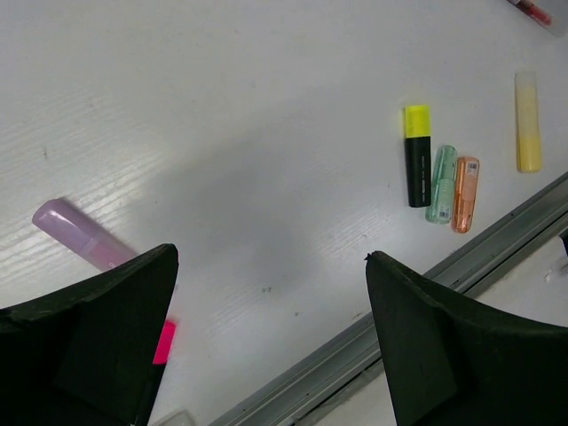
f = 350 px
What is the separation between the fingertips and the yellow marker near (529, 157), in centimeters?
40.1 cm away.

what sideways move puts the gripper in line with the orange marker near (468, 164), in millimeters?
It's 206 mm right.

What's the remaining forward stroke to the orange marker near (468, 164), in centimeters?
20.5 cm along the approach axis.

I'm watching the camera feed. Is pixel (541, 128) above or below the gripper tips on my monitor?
In the photo, pixel (541, 128) is above the gripper tips.

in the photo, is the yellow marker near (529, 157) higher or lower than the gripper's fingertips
In the photo, the yellow marker near (529, 157) appears higher than the gripper's fingertips.

